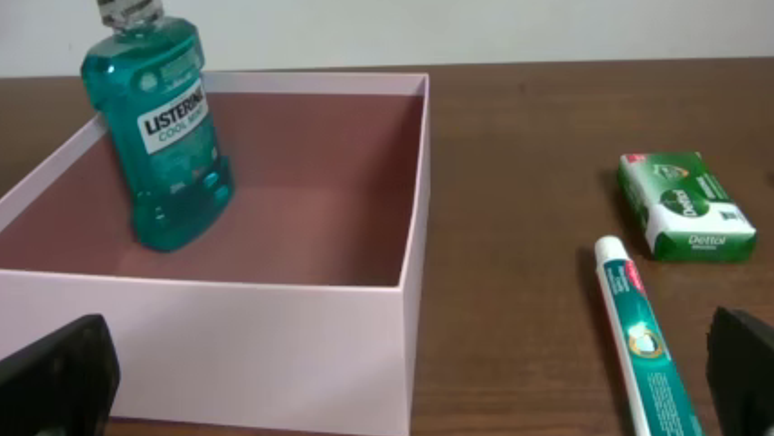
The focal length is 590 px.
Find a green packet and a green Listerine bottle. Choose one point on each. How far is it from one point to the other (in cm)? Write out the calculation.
Green packet: at (697, 227), depth ≈ 34.0 cm
Green Listerine bottle: at (141, 64), depth ≈ 31.5 cm
Gap across the image ≈ 32.5 cm
Depth gap = 34.0 - 31.5 = 2.5 cm
Straight-line distance = sqrt(gap across the image^2 + depth gap^2) = sqrt(32.5^2 + 2.5^2) = 32.6 cm
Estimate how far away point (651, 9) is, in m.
0.603
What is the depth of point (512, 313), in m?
0.322
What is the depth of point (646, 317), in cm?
29.2
